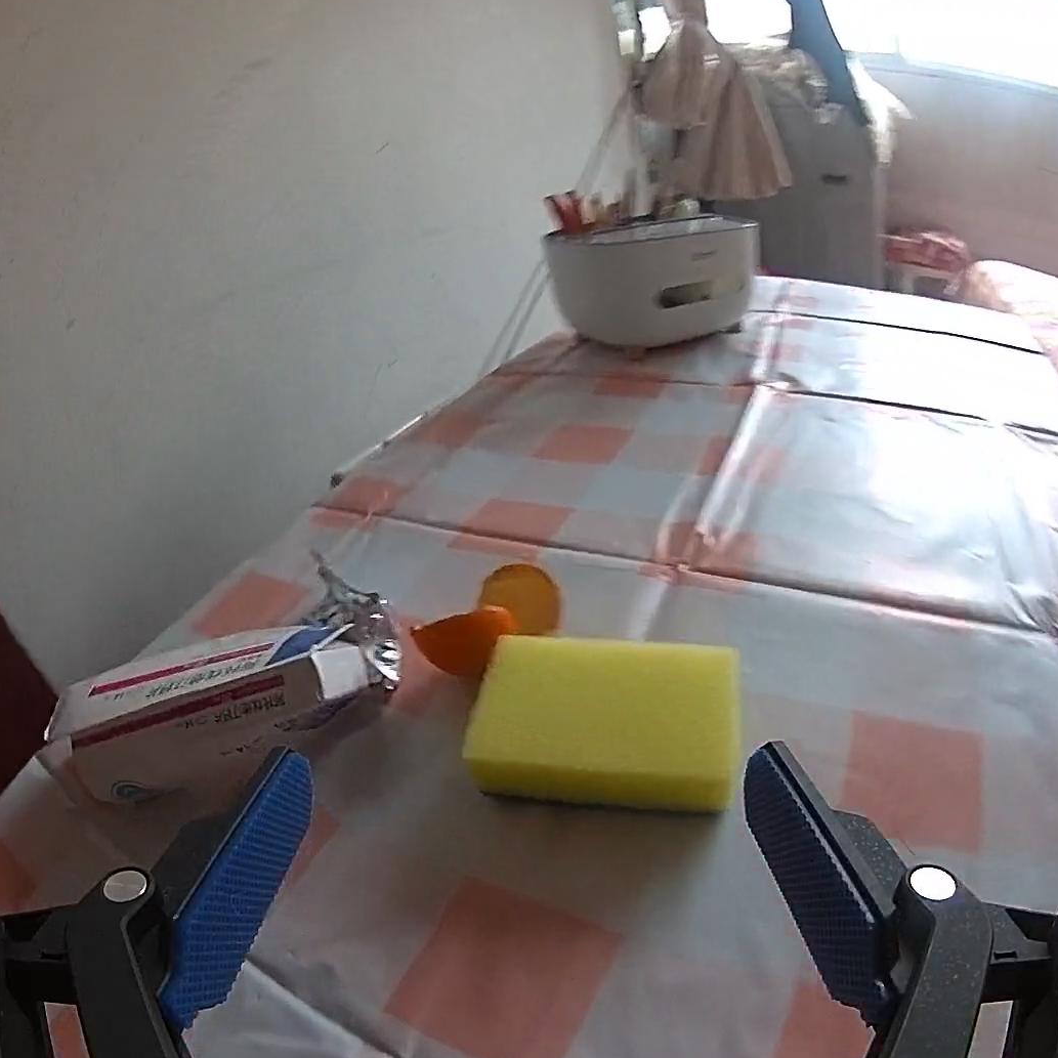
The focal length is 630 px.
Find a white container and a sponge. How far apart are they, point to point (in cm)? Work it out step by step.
White container: at (651, 270), depth ≈ 49.1 cm
Sponge: at (605, 719), depth ≈ 19.9 cm
Gap across the image ≈ 33.1 cm
Depth gap = 49.1 − 19.9 = 29.2 cm
Total distance = √(gap across the image² + depth gap²) = √(33.1² + 29.2²) = 44.1 cm
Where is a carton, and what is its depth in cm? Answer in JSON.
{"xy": [196, 729], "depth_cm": 19.3}
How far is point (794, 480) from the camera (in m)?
0.347
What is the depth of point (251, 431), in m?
0.594
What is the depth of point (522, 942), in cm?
17.1
